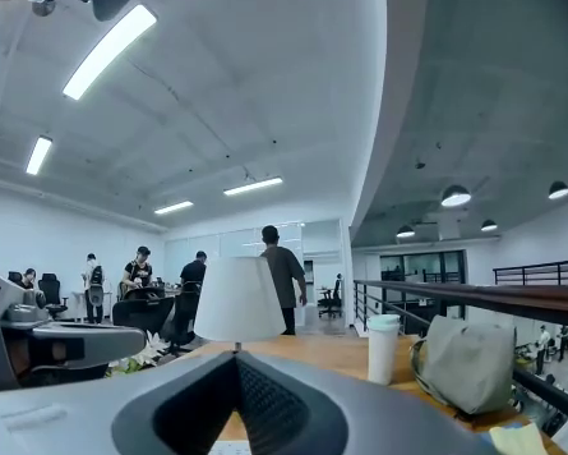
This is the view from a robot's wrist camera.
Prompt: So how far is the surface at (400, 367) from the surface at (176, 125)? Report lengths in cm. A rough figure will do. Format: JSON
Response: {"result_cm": 397}

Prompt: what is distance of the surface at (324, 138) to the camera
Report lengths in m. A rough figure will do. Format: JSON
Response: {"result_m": 3.76}

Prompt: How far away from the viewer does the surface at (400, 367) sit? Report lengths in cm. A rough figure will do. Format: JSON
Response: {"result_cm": 51}

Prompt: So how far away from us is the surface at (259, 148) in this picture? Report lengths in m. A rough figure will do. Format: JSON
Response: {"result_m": 3.92}

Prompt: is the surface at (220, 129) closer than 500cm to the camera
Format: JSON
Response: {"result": true}

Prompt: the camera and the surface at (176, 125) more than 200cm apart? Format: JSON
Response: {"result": true}

